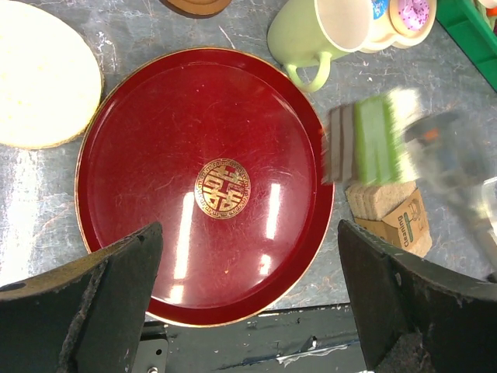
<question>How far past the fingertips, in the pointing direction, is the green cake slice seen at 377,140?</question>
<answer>about 8.9 centimeters</answer>
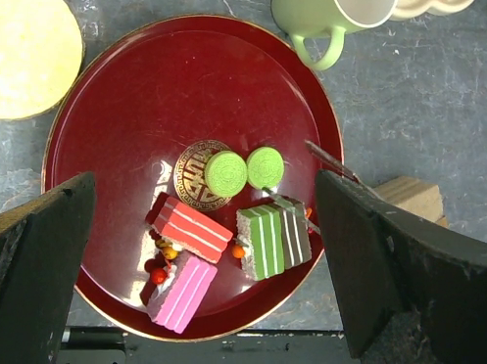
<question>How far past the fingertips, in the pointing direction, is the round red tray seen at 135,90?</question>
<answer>about 16.9 centimeters</answer>
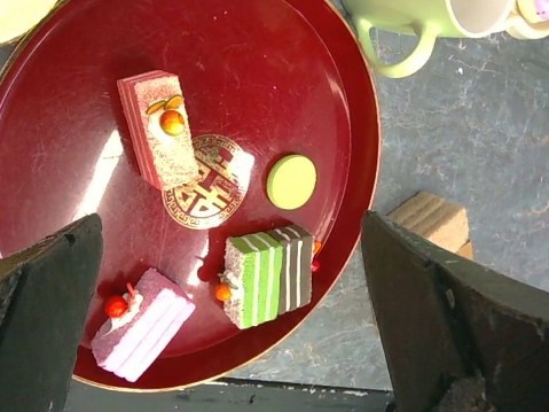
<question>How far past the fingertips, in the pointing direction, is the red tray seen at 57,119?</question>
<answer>about 10.7 centimeters</answer>
